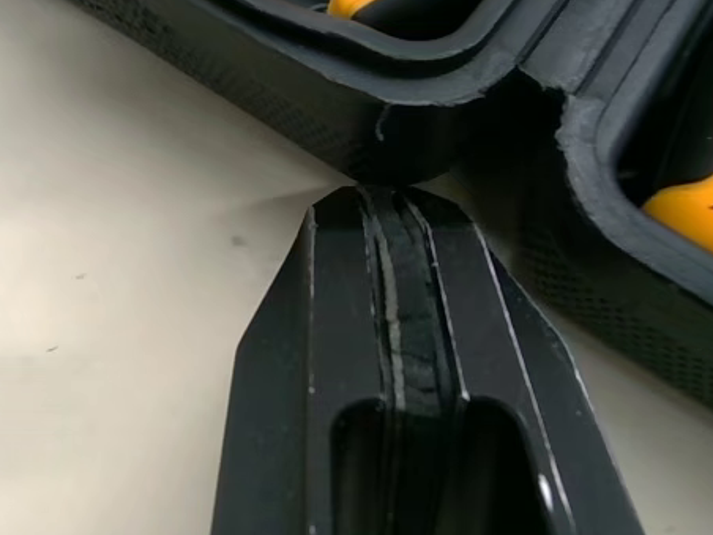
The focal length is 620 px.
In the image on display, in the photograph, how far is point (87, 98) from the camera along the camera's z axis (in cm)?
10.4

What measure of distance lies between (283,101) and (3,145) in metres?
0.05

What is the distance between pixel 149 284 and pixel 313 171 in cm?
3.1

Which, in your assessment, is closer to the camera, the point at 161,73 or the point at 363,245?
the point at 363,245

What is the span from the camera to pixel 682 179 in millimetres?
80

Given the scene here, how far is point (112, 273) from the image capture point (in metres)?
0.09

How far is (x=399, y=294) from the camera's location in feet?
0.21

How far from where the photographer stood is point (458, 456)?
0.193 ft

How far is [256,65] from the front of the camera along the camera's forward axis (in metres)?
0.08

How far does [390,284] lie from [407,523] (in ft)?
0.08

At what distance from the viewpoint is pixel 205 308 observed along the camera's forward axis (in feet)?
0.31

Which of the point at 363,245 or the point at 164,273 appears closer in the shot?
the point at 363,245

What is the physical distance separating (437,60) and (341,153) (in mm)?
22

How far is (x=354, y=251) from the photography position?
6.8 centimetres

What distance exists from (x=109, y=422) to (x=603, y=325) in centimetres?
6.9

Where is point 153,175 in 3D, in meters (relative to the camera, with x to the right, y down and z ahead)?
(-0.033, -0.015, 0.100)

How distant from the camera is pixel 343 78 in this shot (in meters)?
0.07

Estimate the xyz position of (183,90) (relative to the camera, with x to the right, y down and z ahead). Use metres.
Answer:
(-0.030, -0.031, 0.105)

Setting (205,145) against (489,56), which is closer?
(489,56)

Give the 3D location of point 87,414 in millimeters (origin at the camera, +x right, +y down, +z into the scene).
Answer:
(-38, 20, 87)
